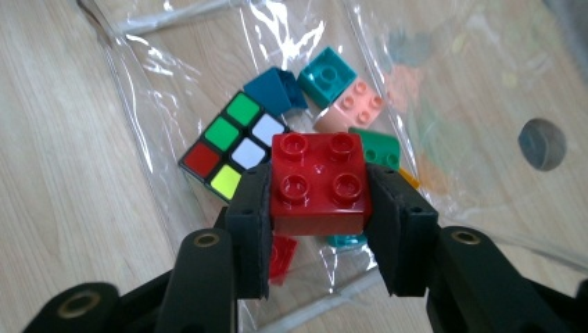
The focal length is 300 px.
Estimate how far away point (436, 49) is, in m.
0.274
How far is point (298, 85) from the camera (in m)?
0.232
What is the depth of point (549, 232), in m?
0.271
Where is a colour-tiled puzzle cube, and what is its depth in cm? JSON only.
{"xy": [232, 142], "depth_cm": 16.8}
